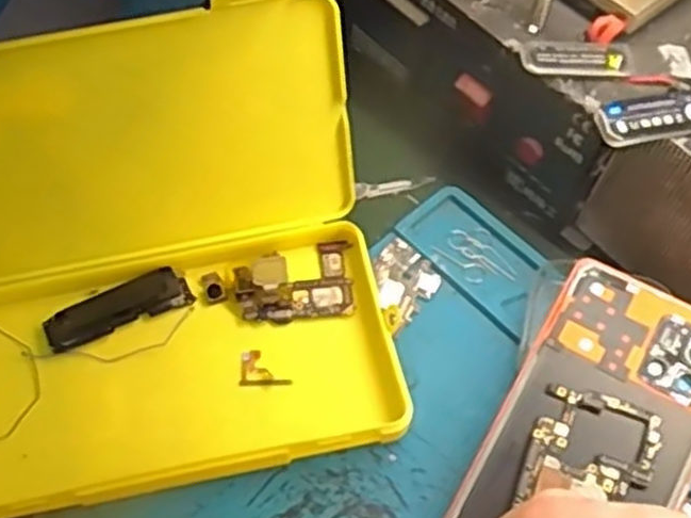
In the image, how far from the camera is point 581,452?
32.9 cm

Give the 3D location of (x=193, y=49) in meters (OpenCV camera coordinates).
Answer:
(-0.060, -0.082, 0.321)

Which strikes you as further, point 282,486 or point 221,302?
point 221,302

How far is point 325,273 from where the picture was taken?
38.3 centimetres

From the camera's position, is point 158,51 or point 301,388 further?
point 301,388

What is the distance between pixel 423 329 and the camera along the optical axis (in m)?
0.375

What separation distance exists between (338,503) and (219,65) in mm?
183

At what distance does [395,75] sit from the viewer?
1.348 ft

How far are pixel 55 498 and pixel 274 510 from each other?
87 millimetres

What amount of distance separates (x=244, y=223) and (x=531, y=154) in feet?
0.442

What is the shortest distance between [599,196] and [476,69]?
0.258 ft

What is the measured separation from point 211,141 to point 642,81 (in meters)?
0.180

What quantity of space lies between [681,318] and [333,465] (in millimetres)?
157

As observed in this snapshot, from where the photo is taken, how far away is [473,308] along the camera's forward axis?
37.8 centimetres

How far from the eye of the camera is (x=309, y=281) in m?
0.379

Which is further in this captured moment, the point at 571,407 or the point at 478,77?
the point at 478,77

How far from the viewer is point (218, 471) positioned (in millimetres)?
327

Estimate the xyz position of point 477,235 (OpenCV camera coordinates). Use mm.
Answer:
(64, -11, 403)

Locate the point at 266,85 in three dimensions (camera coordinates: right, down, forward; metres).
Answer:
(-0.033, -0.072, 0.341)

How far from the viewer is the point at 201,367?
0.358m

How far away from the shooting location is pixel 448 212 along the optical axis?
0.406m
